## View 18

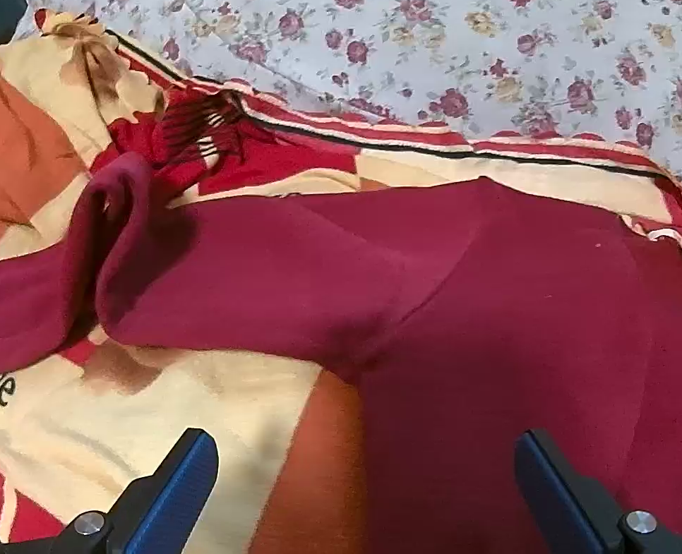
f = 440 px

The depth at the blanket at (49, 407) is 178 millimeters.
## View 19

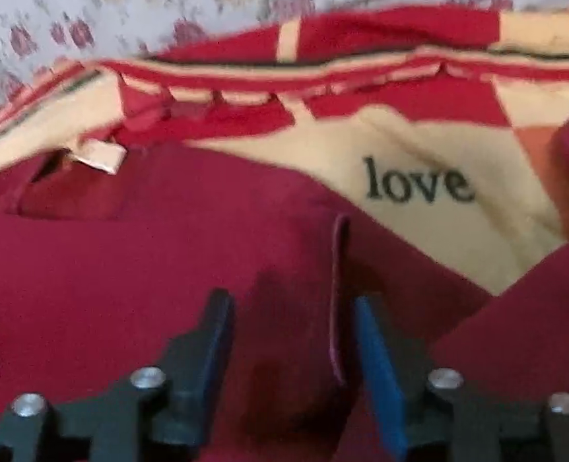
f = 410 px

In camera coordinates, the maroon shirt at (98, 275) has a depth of 179 millimeters.
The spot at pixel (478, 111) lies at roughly 205 millimeters from the camera.
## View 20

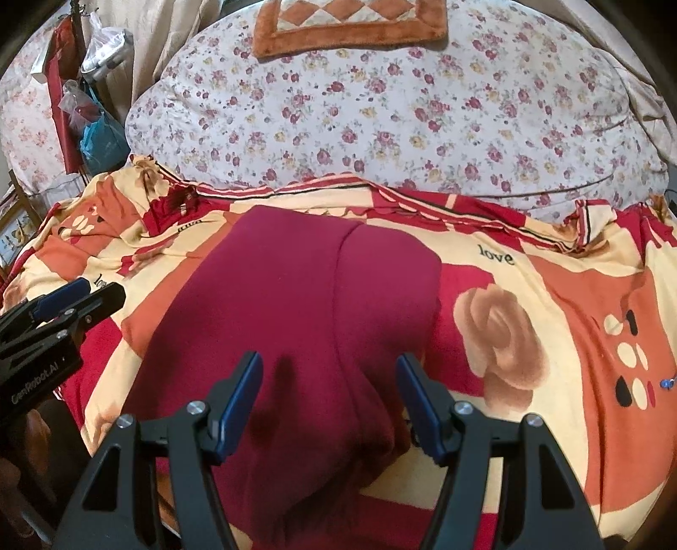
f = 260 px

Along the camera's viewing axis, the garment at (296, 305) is 162 millimeters out.
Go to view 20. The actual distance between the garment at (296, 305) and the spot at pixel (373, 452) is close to 98 millimeters.
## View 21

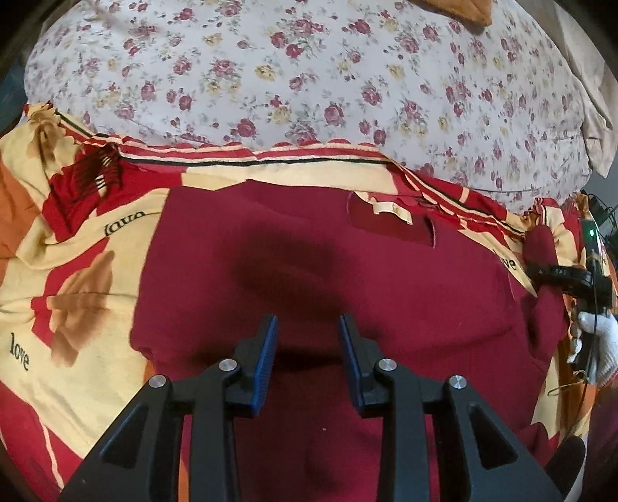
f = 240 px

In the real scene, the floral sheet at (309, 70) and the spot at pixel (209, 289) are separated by 272 millimeters, point to point.
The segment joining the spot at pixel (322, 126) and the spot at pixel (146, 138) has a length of 240 millimeters.
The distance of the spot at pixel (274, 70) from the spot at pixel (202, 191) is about 181 millimeters.
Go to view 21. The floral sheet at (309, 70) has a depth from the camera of 225 millimeters.
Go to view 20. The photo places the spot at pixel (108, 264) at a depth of 361 millimeters.
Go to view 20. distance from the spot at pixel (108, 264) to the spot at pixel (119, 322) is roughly 214 millimeters
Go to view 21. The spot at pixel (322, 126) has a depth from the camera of 266 millimeters.
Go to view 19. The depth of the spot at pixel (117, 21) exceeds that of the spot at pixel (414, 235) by 79 millimeters.
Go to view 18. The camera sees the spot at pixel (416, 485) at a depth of 131 millimeters.
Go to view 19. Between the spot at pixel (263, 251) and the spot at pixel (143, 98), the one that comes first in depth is the spot at pixel (263, 251).
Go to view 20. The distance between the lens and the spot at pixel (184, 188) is 484 millimeters.
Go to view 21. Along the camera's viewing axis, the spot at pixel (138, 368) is 121 millimeters out.
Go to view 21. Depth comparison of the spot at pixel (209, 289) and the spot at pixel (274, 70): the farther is the spot at pixel (274, 70).
